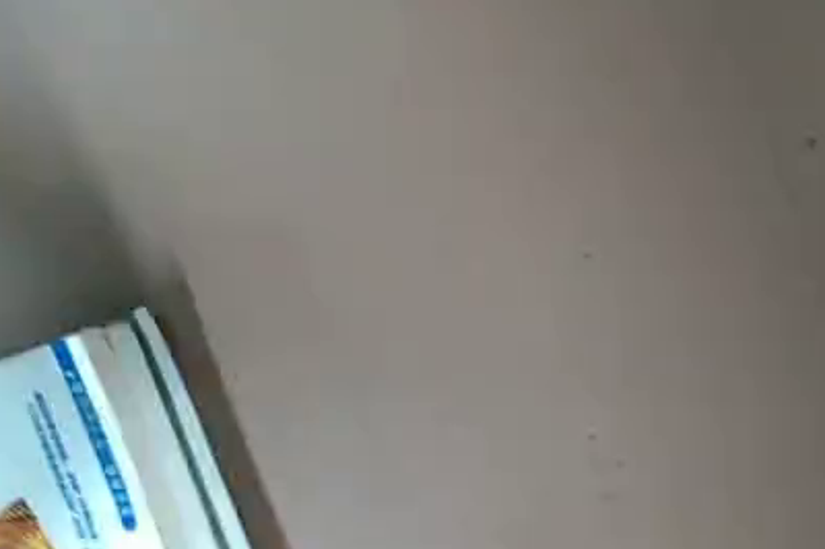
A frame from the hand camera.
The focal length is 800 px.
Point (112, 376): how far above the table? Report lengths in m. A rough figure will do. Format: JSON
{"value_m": 0.04}
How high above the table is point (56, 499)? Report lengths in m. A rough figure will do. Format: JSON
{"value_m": 0.05}
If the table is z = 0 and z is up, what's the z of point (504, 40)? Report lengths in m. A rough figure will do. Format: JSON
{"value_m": 0.00}
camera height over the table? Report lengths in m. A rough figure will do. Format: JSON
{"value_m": 0.35}
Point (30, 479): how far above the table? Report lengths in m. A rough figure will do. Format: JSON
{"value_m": 0.05}
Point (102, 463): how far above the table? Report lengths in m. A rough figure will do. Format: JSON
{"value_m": 0.05}
